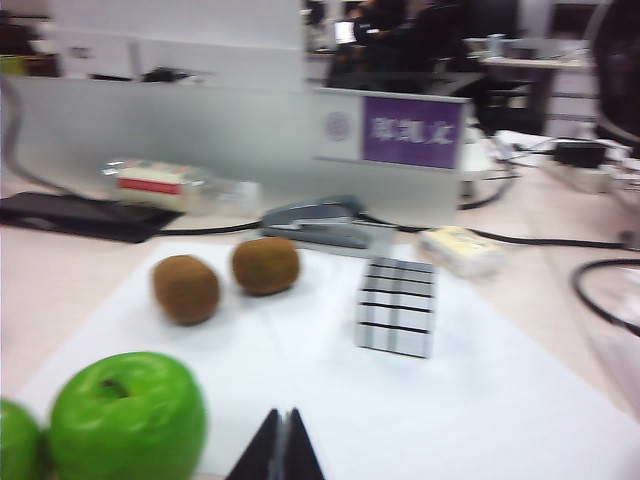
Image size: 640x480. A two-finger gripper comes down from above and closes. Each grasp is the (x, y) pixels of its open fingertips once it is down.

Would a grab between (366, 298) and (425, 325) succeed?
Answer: No

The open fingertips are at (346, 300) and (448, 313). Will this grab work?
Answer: Yes

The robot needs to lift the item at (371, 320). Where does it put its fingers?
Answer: [[350, 299], [444, 313]]

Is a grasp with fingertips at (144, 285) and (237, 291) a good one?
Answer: Yes

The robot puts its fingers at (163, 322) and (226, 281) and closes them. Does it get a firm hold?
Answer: Yes

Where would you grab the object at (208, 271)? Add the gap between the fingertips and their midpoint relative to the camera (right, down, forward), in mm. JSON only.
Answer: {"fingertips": [[138, 297], [234, 292]], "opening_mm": 83, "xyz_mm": [-124, 51, 408]}

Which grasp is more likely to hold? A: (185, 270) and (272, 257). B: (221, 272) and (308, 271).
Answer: B

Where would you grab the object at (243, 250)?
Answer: [[222, 278], [305, 266]]

